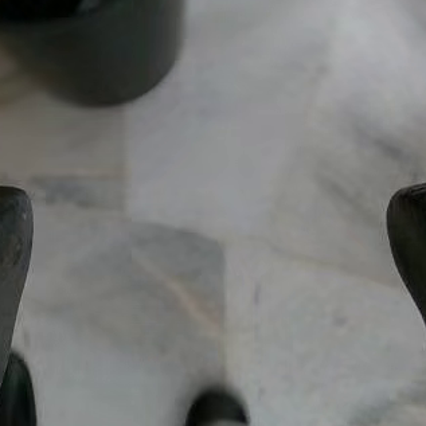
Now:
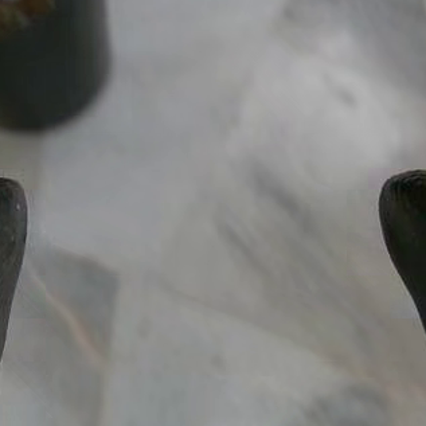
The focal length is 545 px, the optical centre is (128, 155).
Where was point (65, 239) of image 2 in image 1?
[161, 211]
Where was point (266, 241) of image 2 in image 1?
[375, 191]
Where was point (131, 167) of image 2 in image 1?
[219, 129]
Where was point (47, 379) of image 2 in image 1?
[165, 355]
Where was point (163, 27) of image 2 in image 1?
out of view
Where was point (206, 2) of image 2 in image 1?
out of view
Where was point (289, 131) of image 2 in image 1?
[383, 73]
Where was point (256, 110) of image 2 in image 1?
[344, 56]
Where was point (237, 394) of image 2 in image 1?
[365, 352]
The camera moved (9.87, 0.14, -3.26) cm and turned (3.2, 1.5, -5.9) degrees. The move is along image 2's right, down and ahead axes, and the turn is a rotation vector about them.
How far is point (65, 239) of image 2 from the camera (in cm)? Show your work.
Match in image 1: (161, 211)
Lens distortion: small
With the camera's turn undone = (161, 211) rotated by (-3.2, -1.5, 5.9) degrees = (139, 244)
Shift in x = 139 − 65 = 74 px
Pixels from centre = 139 − 128 = 11 px
Depth = (focal length × move right − pixels from centre × move ahead) / shift = (545 × 9.87 − 11 × (-3.26)) / 74 = (5379.15 − (-35.86)) / 74 = 5415.01 / 74 = 73.2 cm
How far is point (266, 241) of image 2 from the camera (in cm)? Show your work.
Match in image 1: (375, 191)
Lens distortion: small
With the camera's turn undone = (375, 191) rotated by (-3.2, -1.5, 5.9) degrees = (353, 245)
Shift in x = 353 − 266 = 87 px
Pixels from centre = 353 − 128 = 225 px
Depth = (focal length × move right − pixels from centre × move ahead) / shift = (545 × 9.87 − 225 × (-3.26)) / 87 = (5379.15 − (-733.5)) / 87 = 6112.65 / 87 = 70.3 cm
